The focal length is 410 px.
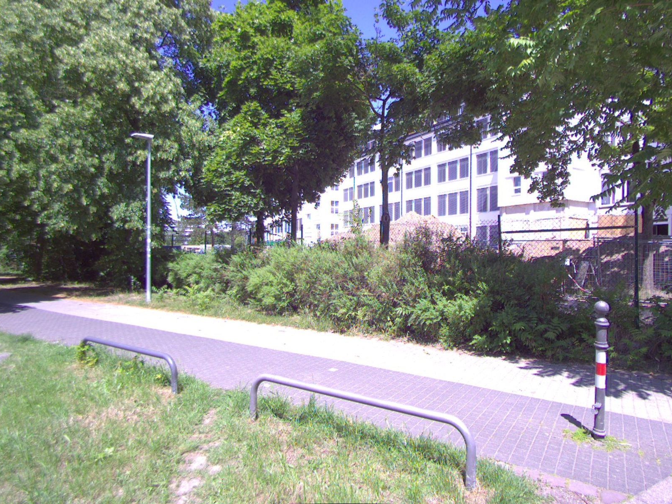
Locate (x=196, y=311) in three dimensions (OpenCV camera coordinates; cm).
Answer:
(-334, 136, 1000)

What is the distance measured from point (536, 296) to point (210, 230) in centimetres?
6862

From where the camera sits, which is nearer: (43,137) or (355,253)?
(355,253)

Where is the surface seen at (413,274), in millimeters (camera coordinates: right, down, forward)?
(1391, 390, 7312)

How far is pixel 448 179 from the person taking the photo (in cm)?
5178

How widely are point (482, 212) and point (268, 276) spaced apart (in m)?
42.2

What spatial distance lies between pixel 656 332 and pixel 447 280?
2976 millimetres

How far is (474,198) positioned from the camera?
48.3 metres

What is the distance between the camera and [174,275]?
13456 mm

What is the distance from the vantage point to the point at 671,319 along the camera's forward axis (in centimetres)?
539

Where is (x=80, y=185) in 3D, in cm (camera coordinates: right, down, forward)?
(-775, -194, 1279)

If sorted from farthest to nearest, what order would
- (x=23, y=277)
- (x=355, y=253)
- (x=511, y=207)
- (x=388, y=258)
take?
(x=511, y=207)
(x=23, y=277)
(x=355, y=253)
(x=388, y=258)

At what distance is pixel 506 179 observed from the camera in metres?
40.1

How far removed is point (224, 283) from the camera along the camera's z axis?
12.0 meters

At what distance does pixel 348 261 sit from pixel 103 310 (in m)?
6.14

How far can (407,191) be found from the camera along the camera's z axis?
58811 mm

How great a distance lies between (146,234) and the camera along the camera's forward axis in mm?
13853

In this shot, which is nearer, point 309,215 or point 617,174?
point 617,174

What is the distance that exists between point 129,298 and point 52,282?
7.53 m

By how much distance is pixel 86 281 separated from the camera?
17698 mm

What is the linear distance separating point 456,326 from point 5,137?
13825 mm

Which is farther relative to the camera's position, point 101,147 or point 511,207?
point 511,207

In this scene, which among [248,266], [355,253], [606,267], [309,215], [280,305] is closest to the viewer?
[355,253]
